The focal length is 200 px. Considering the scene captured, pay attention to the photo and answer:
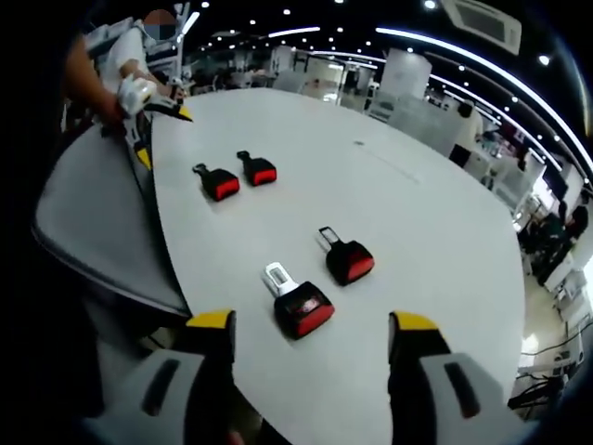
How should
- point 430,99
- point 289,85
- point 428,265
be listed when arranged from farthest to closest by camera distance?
point 430,99, point 289,85, point 428,265

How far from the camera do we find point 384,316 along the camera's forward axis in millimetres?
205

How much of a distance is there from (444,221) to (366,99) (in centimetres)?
530.4

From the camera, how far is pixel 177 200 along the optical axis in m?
0.309

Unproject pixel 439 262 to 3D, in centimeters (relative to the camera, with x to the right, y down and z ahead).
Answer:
(25.1, 6.9, 27.5)

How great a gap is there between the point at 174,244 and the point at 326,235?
0.729 feet

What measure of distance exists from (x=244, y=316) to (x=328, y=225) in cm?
18.5

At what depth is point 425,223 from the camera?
34.8 centimetres

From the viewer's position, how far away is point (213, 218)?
11.34 inches

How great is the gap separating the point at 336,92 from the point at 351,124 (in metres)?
5.211

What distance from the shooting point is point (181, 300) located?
0.198 meters

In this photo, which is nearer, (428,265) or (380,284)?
(380,284)

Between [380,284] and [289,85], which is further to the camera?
[289,85]

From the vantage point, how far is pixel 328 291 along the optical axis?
0.738 feet

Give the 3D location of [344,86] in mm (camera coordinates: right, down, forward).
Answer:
(1329, -3858, 4494)

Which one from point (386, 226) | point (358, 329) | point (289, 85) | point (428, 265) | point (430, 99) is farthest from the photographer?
point (430, 99)

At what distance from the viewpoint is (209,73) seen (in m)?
3.272

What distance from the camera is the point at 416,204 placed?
39.2 centimetres

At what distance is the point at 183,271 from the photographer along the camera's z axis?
0.708 ft

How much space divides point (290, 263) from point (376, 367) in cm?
16.7

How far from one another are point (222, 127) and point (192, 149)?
0.189 m

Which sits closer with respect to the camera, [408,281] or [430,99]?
[408,281]

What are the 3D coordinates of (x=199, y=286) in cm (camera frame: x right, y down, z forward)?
(-11.6, 7.6, 20.6)
